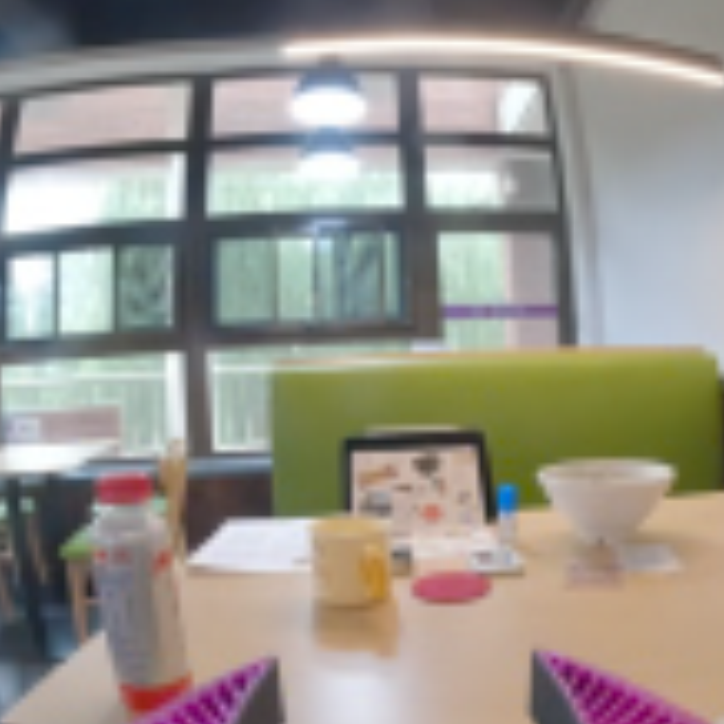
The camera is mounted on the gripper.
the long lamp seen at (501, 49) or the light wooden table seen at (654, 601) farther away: long lamp
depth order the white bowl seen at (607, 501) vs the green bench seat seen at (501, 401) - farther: green bench seat
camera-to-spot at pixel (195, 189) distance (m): 3.31
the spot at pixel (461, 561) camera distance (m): 0.70
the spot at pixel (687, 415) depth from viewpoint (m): 1.45
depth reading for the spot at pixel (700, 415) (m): 1.45
